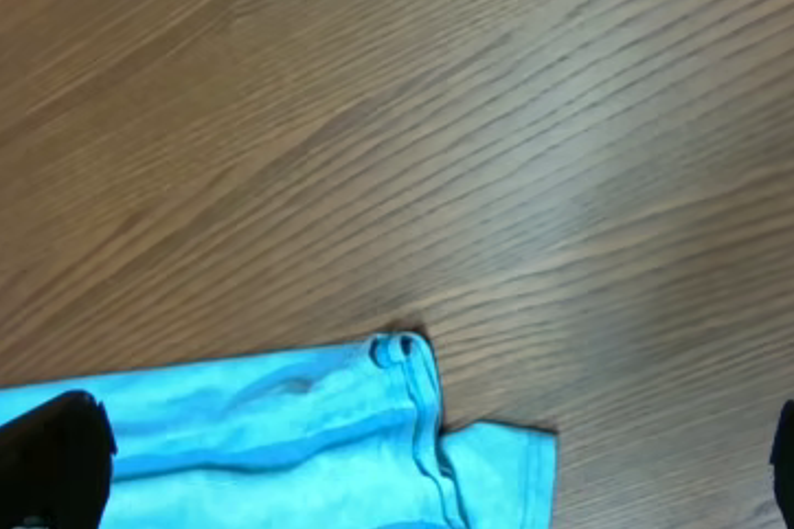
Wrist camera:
**Is the gap between the fingertips and the blue cloth @ 288,468 smaller than 80 cm?**
yes

